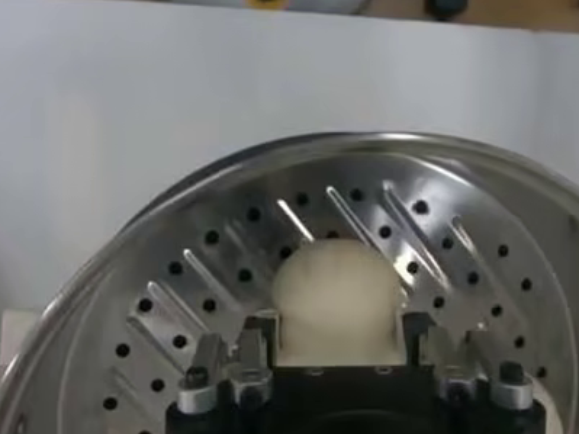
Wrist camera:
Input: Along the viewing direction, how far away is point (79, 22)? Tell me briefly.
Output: 34.7 centimeters, roughly.
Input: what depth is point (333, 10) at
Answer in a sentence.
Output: I'd estimate 88.7 centimeters.
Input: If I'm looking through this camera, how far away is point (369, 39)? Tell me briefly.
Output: Estimated at 37.8 centimeters.
